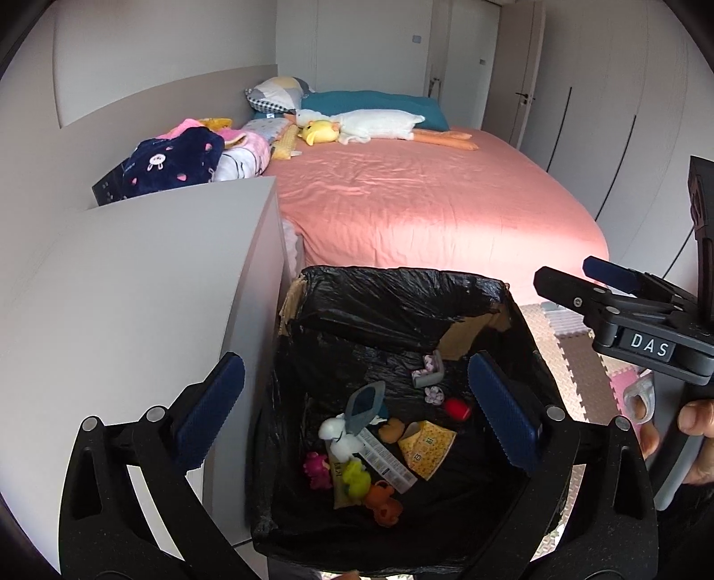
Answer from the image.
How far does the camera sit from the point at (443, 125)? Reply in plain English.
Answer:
About 1603 mm.
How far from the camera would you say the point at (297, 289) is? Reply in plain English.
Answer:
Roughly 373 mm from the viewpoint.
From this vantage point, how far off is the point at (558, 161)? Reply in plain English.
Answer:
1747 mm, roughly.
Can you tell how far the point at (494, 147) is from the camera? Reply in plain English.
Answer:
About 1563 mm from the camera.
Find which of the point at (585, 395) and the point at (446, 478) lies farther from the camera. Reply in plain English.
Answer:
That would be the point at (585, 395).
